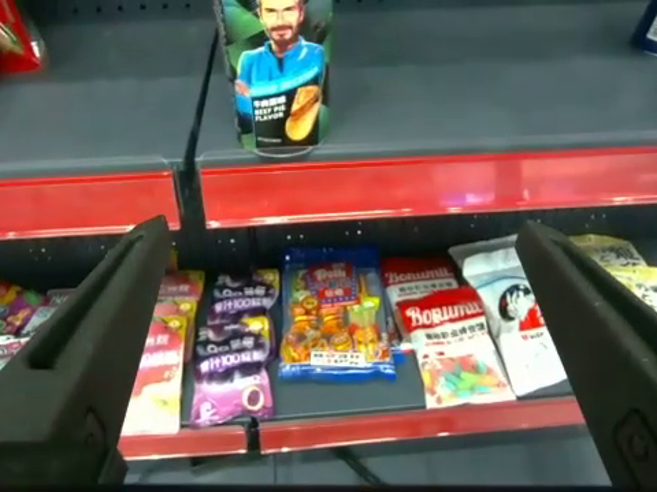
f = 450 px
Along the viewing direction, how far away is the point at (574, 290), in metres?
0.101
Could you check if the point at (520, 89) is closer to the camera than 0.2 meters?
no
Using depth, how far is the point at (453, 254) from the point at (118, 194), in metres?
0.584
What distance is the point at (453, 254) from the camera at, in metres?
0.761
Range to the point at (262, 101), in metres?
0.277
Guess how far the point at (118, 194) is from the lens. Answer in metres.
0.297
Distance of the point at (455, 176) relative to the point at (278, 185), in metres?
0.119
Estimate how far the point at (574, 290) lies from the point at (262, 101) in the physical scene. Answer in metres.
0.223
